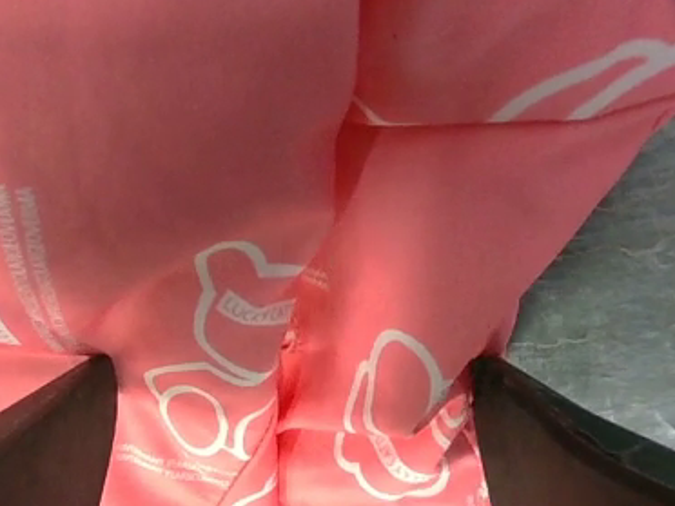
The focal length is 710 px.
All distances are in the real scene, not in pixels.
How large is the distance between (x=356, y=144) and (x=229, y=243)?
0.025 metres

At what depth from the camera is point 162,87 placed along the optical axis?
0.305 feet

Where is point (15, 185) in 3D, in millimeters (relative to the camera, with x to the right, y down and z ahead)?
(-48, -10, 103)

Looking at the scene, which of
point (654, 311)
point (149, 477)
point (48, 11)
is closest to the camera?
point (48, 11)

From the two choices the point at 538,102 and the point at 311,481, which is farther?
the point at 311,481

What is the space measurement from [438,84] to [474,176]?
0.61 inches

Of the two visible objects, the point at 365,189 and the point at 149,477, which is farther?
the point at 149,477

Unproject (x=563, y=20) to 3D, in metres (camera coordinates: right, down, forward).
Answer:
(0.027, -0.028, 0.089)

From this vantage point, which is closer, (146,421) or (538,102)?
(538,102)

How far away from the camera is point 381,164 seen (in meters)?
0.107

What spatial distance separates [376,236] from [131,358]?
5.4 cm

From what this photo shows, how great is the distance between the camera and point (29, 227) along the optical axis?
4.25 inches

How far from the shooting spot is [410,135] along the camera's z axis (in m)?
0.103

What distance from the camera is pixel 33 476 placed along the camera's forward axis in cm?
9.9

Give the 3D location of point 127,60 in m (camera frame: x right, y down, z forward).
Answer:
(-0.027, -0.025, 0.091)

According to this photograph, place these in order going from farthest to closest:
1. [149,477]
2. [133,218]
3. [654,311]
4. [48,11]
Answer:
[149,477] → [654,311] → [133,218] → [48,11]

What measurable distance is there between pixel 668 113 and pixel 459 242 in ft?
0.108

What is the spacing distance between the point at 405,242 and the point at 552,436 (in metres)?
0.036

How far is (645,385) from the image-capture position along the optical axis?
150 mm

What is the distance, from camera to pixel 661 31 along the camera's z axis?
90mm

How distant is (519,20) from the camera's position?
0.089 meters

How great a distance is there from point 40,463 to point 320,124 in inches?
2.56

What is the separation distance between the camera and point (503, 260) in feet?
0.369
